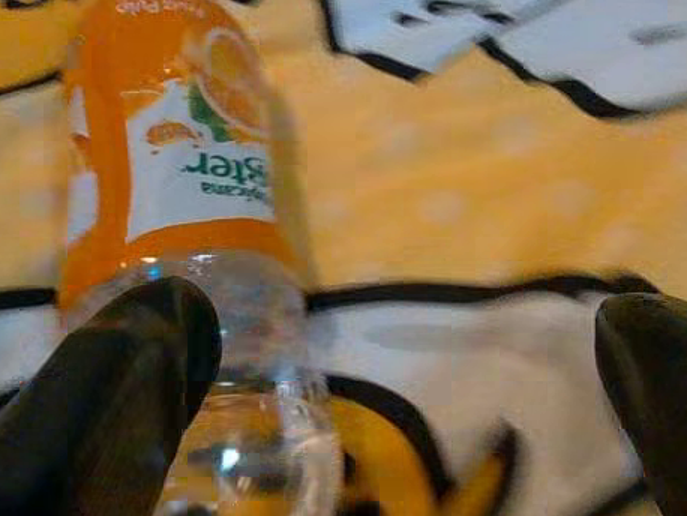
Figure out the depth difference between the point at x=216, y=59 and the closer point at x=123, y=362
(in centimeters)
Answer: Looks like 9.0 cm.
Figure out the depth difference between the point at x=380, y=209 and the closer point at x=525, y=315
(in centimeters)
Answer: Looks like 2.6 cm.
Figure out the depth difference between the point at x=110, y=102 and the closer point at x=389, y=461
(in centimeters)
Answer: Looks like 2.2 cm.
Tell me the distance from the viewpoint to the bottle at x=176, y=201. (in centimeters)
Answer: 13.6 cm, roughly.
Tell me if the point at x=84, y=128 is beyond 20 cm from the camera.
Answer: no
